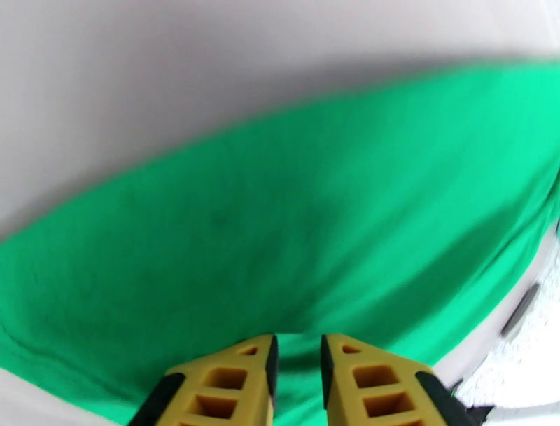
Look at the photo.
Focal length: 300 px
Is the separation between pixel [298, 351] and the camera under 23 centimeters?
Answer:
Yes
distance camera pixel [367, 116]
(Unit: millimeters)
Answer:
About 73 millimeters
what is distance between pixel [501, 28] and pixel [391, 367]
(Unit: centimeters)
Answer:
About 15.6 centimeters
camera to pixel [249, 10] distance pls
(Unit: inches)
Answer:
About 2.0 inches
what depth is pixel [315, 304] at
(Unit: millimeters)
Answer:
About 94 millimeters
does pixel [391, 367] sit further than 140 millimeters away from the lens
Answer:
No
